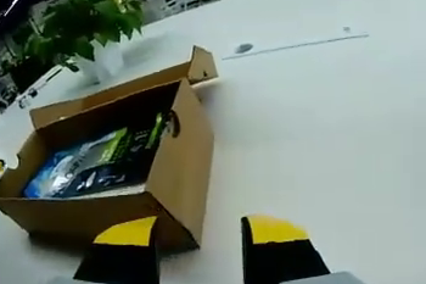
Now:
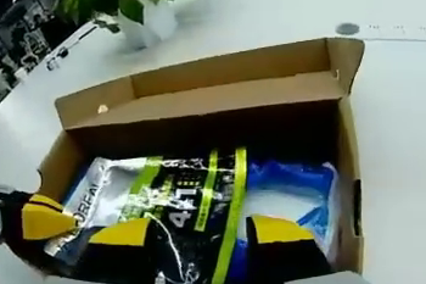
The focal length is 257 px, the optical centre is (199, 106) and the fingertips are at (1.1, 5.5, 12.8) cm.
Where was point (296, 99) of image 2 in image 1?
[154, 86]
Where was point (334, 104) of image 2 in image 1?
[177, 85]
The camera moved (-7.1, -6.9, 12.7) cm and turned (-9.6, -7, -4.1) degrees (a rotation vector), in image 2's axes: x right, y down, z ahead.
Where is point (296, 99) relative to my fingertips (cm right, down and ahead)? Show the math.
Same point in image 1: (154, 86)
Lens distortion: small
With the camera's turn undone = (154, 86) rotated by (9.6, 7, 4.1) degrees = (188, 40)
Disparity in x = 188 − 296 = -108 px
Pixels from centre = 188 − 199 = -11 px
Depth = (focal length × move right − pixels from centre × move ahead) / disparity = (257 × (-7.1) − (-11) × 12.7) / (-108) = (-1824.7 − (-139.7)) / (-108) = -1685 / (-108) = 15.6 cm
Right of the camera ≈ 6.2 cm
Down from the camera ≈ -0.4 cm
From the fingertips = (right, down, depth) − fingertips = (6.2, -0.4, 15.6) − (1.1, 5.5, 12.8) = (5.1, -5.9, 2.8) cm
If I closed now, would that point be between the fingertips? no
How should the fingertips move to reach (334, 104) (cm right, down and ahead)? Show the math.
Same point in image 1: (177, 85)
Lens distortion: too large to triangulate
Depth by eye ≈ 14.7 cm
Right of the camera ≈ 8.5 cm
Down from the camera ≈ -0.1 cm
From the fingertips = (right, down, depth) − fingertips = (8.5, -0.1, 14.7) − (1.1, 5.5, 12.8) = (7.4, -5.6, 1.9) cm
If I closed now, would that point be between the fingertips? no
